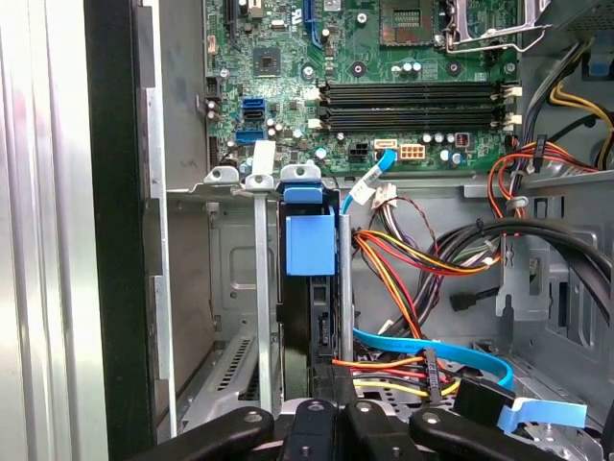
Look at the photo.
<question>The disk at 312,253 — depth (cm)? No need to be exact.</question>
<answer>17</answer>
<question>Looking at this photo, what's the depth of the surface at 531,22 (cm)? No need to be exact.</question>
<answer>27</answer>
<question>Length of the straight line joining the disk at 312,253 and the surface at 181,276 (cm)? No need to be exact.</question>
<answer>12</answer>
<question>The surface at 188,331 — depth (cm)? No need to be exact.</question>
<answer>25</answer>
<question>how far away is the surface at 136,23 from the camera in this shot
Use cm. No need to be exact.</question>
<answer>15</answer>
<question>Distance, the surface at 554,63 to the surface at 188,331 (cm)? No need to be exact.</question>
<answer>35</answer>
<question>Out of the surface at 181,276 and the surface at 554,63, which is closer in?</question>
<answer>surface at 181,276</answer>
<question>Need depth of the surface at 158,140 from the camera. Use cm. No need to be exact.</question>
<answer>15</answer>
